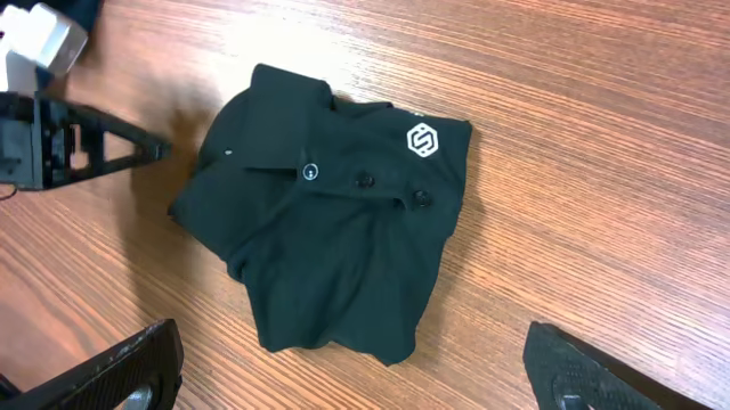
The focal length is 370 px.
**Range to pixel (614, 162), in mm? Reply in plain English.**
From where the picture was taken, pixel (614, 162) is about 255 mm away.

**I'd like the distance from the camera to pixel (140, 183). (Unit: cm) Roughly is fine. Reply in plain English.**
Measured from the camera, pixel (140, 183) is 39 cm away.

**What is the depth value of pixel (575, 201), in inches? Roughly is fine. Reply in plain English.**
Measured from the camera, pixel (575, 201) is 10 in away.

